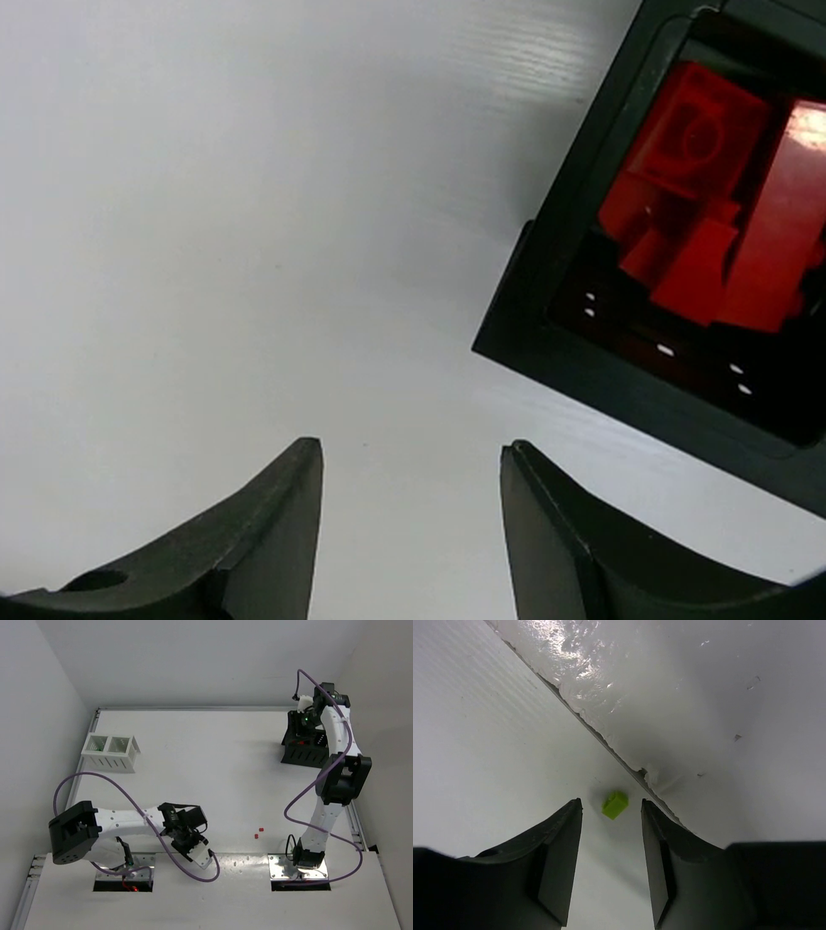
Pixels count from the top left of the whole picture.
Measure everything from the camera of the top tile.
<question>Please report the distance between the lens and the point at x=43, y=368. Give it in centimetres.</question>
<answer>38.7 cm</answer>
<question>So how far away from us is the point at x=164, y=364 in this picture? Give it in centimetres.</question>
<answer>36.4 cm</answer>
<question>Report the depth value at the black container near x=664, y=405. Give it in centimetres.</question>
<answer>16.5 cm</answer>
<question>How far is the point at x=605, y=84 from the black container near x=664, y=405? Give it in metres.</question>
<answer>0.078 m</answer>
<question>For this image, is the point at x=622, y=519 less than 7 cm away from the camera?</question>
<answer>no</answer>
